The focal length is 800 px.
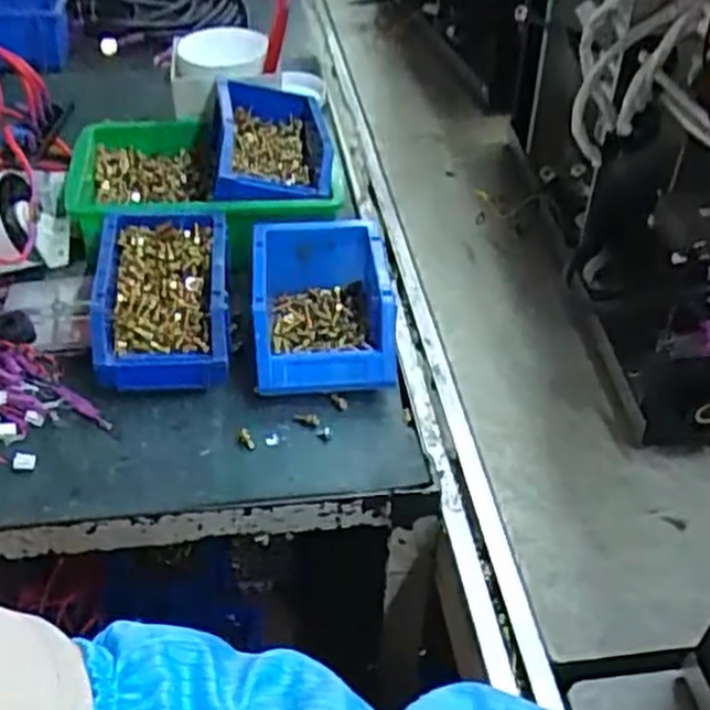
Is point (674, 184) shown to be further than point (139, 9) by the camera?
No

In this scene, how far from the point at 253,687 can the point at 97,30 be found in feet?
3.54

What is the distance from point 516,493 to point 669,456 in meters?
0.12

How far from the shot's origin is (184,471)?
22.77 inches

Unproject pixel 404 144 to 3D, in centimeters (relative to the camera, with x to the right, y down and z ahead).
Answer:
(6.1, -26.4, 104.7)

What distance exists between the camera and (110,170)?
792mm

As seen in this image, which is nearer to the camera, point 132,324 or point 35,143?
point 132,324

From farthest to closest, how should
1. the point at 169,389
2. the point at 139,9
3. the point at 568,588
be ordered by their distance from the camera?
the point at 139,9
the point at 169,389
the point at 568,588

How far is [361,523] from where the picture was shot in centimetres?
58.2

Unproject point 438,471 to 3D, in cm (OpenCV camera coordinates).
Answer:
(6.2, 8.7, 59.6)

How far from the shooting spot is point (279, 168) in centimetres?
79.2

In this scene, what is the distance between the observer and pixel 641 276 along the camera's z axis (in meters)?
0.68

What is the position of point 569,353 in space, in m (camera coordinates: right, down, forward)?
(0.190, 0.000, 0.722)

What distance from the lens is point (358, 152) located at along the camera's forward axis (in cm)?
97.0

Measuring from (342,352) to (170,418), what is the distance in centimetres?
14.3

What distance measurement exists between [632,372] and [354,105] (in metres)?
0.54

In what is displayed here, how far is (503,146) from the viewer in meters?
1.05

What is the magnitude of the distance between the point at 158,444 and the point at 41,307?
0.621 ft

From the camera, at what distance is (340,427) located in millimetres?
622

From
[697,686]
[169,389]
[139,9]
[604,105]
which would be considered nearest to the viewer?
[697,686]

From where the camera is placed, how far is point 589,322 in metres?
0.60

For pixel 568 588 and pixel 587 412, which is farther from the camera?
pixel 587 412

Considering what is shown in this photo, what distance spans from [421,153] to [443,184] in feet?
0.36
